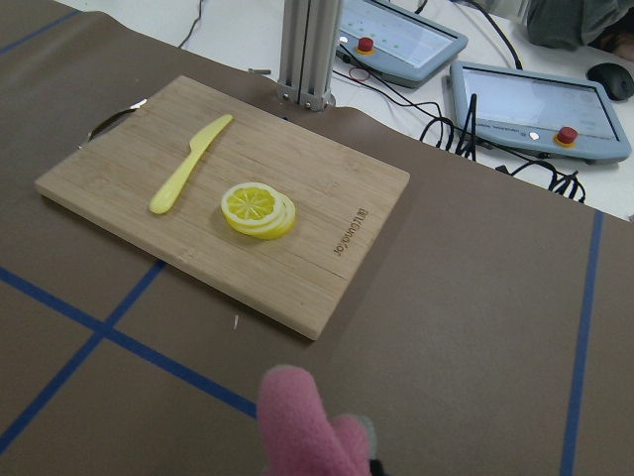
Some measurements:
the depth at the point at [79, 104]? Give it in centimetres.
~56.6 cm.

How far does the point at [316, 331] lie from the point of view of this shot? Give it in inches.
~15.7 in.

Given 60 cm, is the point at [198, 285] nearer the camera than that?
Yes.

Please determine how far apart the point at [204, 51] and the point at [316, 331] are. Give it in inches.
~26.3 in.

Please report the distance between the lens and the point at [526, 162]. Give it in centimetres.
~73.4 cm.

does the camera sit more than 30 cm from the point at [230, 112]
Yes.

